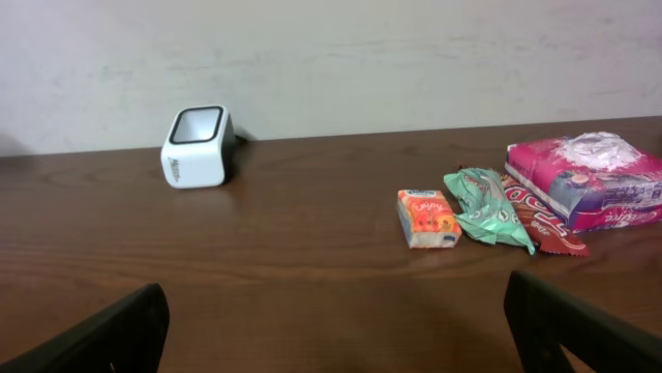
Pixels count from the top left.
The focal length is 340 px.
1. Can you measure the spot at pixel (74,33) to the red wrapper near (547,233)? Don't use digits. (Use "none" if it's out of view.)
Seventy-two centimetres
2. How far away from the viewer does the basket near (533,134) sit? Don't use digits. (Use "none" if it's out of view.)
none
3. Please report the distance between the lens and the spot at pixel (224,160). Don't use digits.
Forty-nine centimetres
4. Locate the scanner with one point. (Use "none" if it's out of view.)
(194,147)
